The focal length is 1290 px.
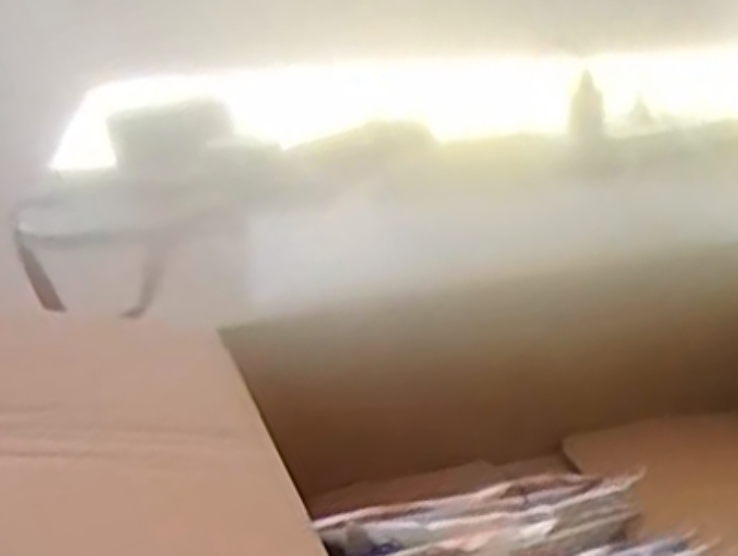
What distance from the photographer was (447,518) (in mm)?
511

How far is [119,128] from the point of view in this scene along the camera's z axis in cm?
164.5

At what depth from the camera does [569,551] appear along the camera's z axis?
18.62 inches

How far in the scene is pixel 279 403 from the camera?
64.9 cm

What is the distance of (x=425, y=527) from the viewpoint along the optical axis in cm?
50.5

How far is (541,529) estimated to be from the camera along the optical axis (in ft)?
1.608

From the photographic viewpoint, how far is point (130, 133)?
5.364 feet

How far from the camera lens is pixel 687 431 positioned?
27.54 inches

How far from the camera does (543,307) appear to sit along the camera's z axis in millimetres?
667
